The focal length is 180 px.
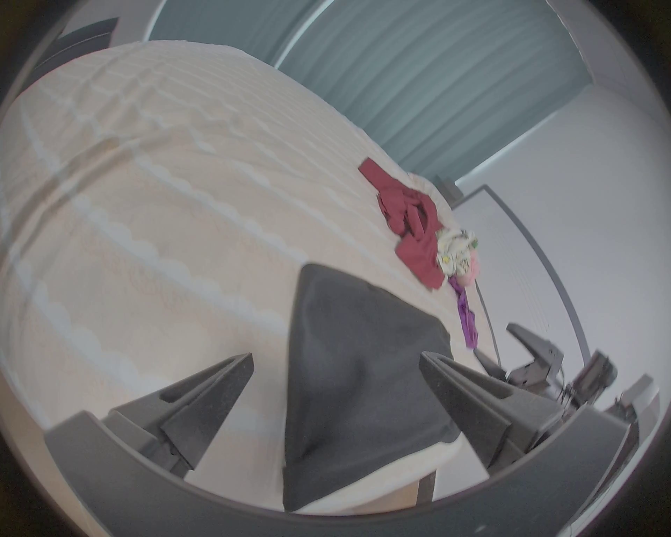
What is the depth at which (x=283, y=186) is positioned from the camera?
8.84 inches

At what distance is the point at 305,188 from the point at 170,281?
0.212 m

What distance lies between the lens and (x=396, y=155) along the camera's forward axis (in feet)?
4.464

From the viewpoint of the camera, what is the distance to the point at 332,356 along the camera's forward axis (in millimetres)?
137

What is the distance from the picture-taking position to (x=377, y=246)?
0.314 meters

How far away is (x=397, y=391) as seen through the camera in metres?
0.155

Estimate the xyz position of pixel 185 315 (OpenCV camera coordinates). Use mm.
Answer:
(-101, 31, 99)

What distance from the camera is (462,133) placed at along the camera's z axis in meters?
1.089

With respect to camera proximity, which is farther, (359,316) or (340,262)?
(340,262)

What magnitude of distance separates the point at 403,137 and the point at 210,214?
5.363 ft

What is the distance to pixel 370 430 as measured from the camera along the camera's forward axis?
122mm

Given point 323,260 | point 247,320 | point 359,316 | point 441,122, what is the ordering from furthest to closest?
point 441,122, point 323,260, point 359,316, point 247,320

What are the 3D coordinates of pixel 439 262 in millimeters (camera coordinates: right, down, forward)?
(252, -15, 400)

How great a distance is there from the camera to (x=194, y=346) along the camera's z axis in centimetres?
9.4

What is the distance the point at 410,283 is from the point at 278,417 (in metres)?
0.309

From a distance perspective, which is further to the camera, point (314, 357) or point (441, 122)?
point (441, 122)

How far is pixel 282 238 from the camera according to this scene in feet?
0.616

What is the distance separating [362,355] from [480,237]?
128.8 cm

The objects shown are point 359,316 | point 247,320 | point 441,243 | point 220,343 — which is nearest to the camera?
point 220,343

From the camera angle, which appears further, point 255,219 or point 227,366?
point 255,219

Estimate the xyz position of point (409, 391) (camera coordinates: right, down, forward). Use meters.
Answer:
(0.081, 0.133, 0.165)

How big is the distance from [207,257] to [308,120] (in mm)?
537

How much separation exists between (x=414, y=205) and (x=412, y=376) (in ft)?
1.289
